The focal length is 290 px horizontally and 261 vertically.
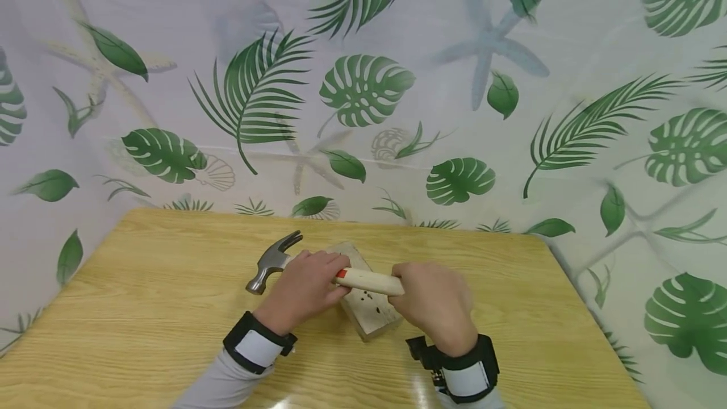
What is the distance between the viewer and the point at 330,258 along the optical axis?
0.430 metres

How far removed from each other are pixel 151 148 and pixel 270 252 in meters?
0.326

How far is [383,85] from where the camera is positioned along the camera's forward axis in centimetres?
46.8

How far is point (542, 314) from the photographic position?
1.870 ft

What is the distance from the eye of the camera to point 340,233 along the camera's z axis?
0.685 m

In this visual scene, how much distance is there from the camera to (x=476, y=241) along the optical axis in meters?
0.706

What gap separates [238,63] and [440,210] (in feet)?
1.679

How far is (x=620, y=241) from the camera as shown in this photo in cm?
55.4

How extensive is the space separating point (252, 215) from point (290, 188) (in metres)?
0.144

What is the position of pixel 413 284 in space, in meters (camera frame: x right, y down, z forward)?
(0.074, 0.111, 0.365)

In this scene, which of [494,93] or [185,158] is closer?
[494,93]

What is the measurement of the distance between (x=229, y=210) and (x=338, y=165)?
0.984 ft

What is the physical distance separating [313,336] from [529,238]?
1.904 feet

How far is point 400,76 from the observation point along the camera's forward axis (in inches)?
18.06

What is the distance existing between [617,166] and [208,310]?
2.694 feet

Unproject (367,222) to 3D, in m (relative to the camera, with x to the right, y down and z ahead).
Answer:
(0.034, 0.051, 0.725)

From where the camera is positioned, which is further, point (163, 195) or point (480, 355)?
point (163, 195)

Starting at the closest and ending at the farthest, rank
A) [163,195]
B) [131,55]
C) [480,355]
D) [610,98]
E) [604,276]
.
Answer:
[480,355] → [131,55] → [610,98] → [604,276] → [163,195]

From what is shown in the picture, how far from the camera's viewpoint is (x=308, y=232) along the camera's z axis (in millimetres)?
683

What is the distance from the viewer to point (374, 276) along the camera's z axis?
1.377ft

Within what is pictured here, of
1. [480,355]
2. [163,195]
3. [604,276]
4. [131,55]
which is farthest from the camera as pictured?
[163,195]

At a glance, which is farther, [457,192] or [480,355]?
[457,192]

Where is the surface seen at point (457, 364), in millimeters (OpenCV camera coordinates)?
(109, 186, 307)
